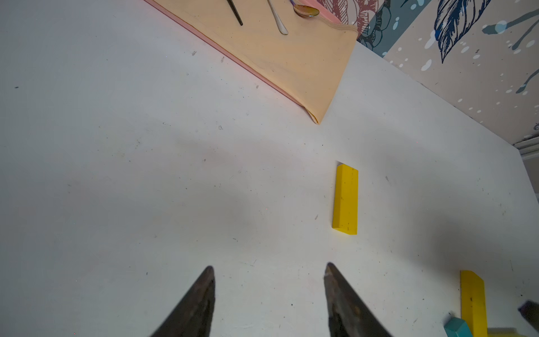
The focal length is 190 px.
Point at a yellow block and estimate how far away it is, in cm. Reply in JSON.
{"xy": [345, 208], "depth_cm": 25.7}
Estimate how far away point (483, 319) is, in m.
0.276
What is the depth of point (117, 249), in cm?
17.0
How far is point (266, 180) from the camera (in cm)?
24.4
